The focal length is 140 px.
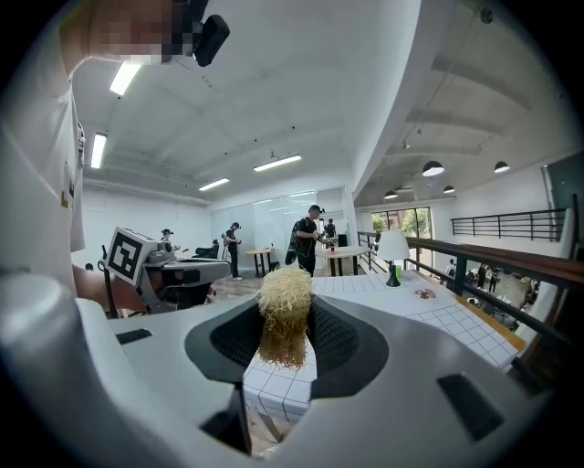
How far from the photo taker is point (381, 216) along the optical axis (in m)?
5.335

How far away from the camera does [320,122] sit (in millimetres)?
2711

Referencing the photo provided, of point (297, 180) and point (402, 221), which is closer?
point (297, 180)

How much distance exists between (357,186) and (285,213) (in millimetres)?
2201

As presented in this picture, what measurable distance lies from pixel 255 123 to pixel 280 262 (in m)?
3.883

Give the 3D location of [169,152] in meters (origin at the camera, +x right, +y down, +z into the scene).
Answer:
(-3.320, -2.158, 2.841)

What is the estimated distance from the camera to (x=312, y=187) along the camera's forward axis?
394.7 cm

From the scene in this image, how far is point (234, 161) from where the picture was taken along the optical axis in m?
3.993

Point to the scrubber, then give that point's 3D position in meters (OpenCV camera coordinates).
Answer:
(286,313), at (-0.001, 0.058, 0.086)

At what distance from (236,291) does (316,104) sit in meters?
4.388

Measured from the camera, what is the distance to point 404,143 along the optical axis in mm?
2395

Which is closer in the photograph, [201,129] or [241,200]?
[201,129]

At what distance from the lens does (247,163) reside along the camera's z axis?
4189 mm

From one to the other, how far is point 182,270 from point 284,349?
17.5cm

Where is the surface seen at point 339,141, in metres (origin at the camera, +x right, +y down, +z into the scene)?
(1.460, -2.488, 3.382)

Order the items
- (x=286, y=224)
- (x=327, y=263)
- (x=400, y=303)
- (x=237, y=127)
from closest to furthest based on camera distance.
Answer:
(x=400, y=303) → (x=237, y=127) → (x=327, y=263) → (x=286, y=224)

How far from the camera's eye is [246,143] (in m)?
3.288

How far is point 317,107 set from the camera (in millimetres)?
2295
